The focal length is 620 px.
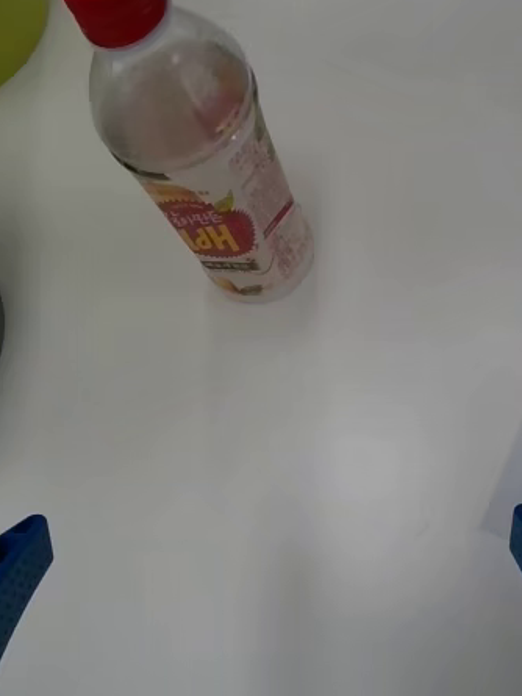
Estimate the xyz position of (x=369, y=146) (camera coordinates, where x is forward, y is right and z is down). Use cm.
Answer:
(39.0, 6.9, -12.9)

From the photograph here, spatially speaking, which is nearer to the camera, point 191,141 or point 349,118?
point 191,141

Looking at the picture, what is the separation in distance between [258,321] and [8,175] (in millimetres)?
232

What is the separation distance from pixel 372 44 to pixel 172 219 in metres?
0.22

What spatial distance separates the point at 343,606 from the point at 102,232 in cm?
28.1

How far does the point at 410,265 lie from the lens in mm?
359

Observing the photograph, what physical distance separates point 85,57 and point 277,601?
0.41 meters

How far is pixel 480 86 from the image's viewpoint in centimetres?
38.3

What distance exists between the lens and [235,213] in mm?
281

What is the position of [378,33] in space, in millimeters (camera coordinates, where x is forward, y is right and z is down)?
(415, 80, -214)

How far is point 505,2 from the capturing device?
39.8 centimetres

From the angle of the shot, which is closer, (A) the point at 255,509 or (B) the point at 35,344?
(A) the point at 255,509

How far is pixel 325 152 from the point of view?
0.40 metres

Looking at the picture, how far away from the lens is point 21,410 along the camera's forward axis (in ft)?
1.29

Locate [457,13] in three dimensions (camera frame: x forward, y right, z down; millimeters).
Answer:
(404, 131, -223)

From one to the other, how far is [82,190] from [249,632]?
0.31 metres

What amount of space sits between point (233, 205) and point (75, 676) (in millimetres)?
266

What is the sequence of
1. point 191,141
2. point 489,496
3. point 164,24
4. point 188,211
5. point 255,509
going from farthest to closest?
1. point 255,509
2. point 489,496
3. point 188,211
4. point 191,141
5. point 164,24

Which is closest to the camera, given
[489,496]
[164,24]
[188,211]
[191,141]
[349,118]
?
[164,24]

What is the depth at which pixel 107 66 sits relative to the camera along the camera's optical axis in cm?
22.0

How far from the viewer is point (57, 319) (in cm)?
40.9

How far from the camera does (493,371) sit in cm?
32.8
